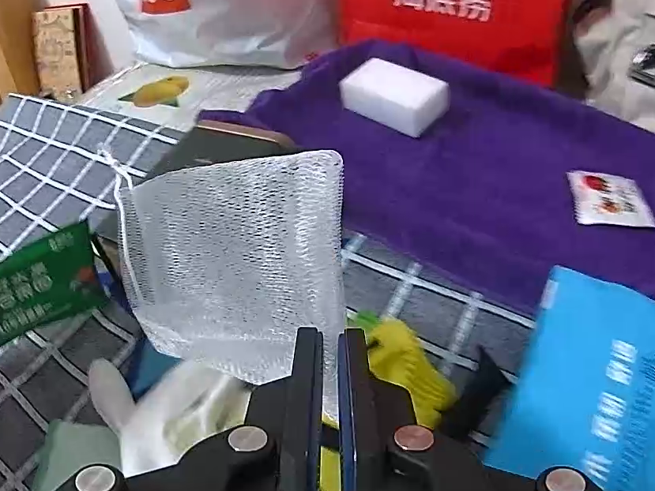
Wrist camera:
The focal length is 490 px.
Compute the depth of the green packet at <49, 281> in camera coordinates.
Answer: Looks like 9.4 in.
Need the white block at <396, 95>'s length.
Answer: 3.5 in end to end.
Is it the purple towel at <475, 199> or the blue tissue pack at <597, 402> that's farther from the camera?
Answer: The purple towel is the farther one.
